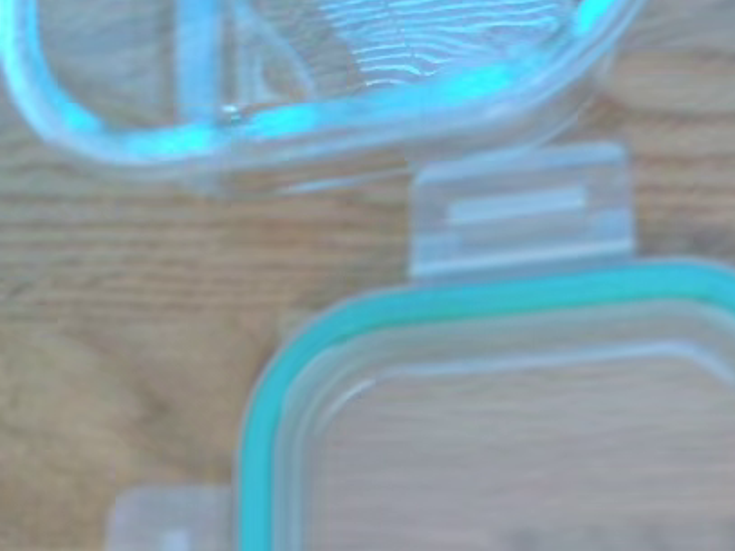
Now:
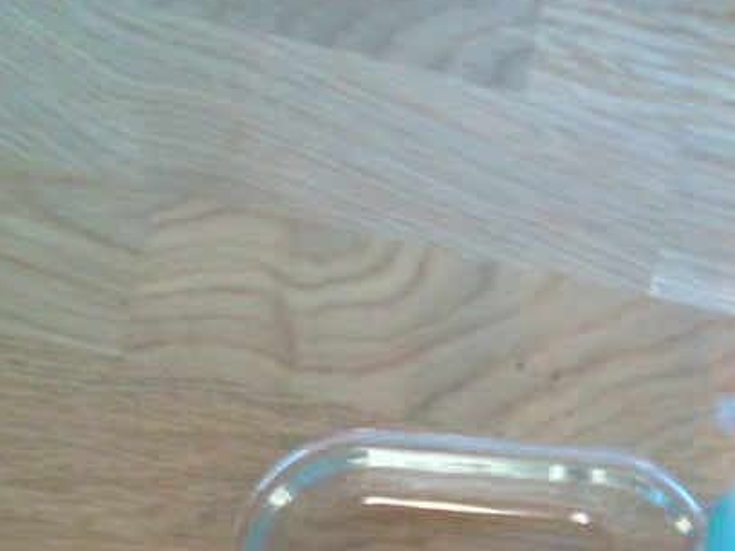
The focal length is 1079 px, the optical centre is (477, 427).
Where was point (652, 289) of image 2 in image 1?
out of view
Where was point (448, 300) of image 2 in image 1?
out of view
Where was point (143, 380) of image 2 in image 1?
out of view
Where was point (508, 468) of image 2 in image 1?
out of view
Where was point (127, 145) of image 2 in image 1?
out of view
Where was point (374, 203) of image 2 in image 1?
out of view
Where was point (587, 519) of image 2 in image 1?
out of view
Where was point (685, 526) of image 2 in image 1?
out of view
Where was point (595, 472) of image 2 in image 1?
out of view
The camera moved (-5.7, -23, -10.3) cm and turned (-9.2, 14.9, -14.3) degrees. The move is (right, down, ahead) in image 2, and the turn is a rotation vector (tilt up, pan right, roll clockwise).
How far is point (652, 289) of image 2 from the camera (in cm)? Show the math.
Same point in image 1: out of view, so can't triangulate
Estimated depth: about 33.1 cm
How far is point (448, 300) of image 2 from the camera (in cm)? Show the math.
Same point in image 1: out of view, so can't triangulate
Estimated depth: about 32.7 cm
